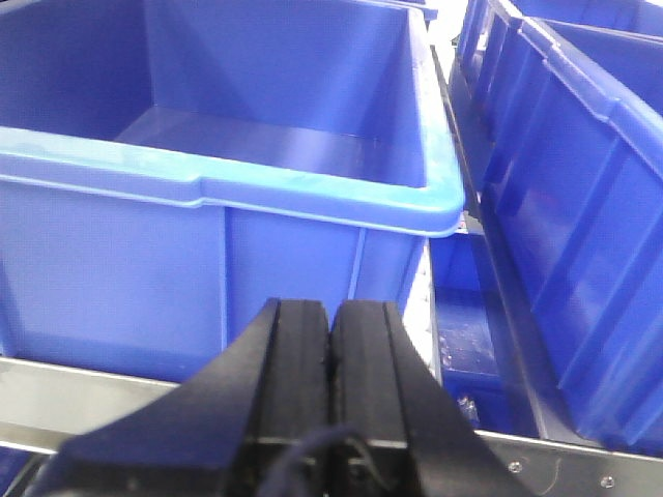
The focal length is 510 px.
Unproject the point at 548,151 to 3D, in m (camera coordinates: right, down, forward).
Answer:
(0.186, -0.060, 0.420)

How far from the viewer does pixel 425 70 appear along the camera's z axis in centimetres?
39.0

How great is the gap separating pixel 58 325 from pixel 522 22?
498mm

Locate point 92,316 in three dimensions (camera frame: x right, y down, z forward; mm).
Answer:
(-132, 53, 300)

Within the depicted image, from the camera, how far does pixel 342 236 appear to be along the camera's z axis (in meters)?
0.252

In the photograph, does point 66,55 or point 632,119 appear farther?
point 66,55

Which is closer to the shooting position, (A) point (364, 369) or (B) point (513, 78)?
(A) point (364, 369)

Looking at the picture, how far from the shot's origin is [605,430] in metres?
0.314

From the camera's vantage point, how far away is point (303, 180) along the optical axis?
9.21 inches

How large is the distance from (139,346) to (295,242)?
0.442 feet

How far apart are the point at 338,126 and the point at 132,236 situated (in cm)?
45.5

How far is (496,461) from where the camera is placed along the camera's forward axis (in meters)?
0.067

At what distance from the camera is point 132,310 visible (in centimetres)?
29.7

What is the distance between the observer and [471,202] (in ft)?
1.807

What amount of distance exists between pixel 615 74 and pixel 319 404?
62.6cm

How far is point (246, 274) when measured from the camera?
271 mm

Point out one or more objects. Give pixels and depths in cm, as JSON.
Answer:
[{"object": "blue box", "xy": [217, 197], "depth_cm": 22.9}]

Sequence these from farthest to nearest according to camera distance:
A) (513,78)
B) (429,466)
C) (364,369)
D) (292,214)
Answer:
1. (513,78)
2. (292,214)
3. (364,369)
4. (429,466)
